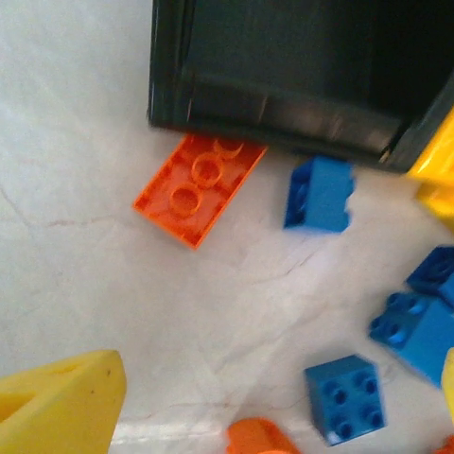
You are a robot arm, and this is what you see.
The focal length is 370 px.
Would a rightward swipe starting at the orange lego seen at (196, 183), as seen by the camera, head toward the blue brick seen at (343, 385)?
yes
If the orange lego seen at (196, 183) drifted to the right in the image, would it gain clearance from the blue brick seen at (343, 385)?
no
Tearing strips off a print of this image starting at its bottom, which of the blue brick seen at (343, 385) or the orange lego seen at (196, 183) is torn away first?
the blue brick
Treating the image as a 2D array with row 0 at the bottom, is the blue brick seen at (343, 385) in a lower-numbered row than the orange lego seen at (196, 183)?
yes
